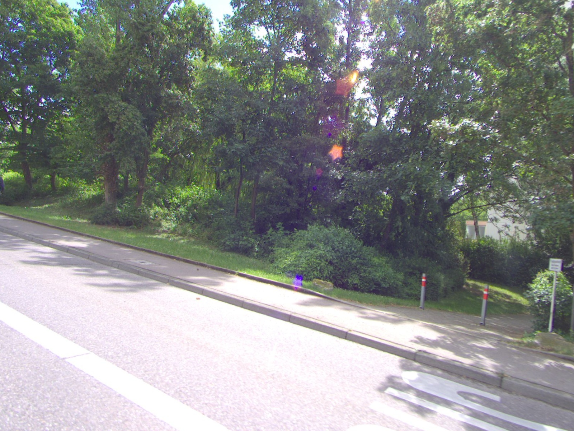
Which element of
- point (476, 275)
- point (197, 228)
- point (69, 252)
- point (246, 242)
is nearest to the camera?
point (69, 252)

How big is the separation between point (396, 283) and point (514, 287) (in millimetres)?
16369

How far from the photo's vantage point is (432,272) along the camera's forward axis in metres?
13.3

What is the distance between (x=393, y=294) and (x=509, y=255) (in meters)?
16.3

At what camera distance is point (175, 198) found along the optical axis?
20422 mm

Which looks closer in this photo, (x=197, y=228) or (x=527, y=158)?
(x=527, y=158)

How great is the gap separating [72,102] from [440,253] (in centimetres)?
2451

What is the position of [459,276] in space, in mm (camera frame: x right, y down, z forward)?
(9177, 3107, 18366)

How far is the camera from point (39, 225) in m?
14.5

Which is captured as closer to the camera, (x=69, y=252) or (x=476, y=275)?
(x=69, y=252)

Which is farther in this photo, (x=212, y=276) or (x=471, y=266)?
(x=471, y=266)

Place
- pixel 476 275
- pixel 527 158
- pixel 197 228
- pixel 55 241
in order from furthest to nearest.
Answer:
1. pixel 476 275
2. pixel 197 228
3. pixel 55 241
4. pixel 527 158

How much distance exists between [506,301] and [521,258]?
22.6 feet

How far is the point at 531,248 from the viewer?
2342 cm

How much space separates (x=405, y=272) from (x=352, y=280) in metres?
3.83

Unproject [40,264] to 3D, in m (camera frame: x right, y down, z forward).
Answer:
(-5.11, 0.98, 7.59)

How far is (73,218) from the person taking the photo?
19.2 m

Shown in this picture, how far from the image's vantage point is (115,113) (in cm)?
1662

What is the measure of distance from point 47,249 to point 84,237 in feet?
9.83

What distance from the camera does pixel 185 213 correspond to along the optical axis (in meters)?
18.9

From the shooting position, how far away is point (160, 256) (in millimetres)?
10453

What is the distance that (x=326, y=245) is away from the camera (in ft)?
36.6

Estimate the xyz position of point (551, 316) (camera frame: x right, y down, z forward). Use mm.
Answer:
(5472, 1998, 7021)
